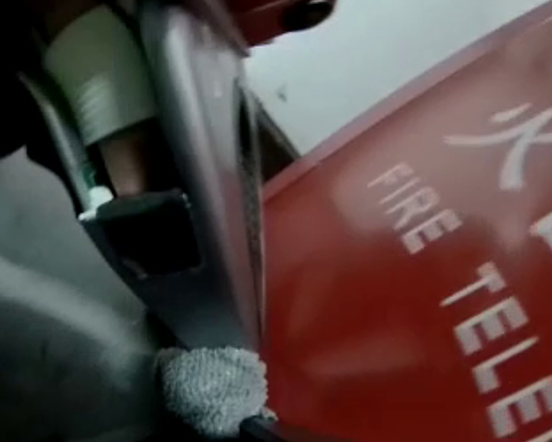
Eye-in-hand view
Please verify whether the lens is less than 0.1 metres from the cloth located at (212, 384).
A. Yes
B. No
A
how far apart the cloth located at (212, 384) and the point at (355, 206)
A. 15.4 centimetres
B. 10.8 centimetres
B
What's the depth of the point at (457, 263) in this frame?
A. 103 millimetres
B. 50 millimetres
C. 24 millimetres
A
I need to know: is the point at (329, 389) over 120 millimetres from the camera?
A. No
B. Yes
A
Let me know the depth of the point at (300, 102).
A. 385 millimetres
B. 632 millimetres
A
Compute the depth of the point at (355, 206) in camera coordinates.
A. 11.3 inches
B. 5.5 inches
B
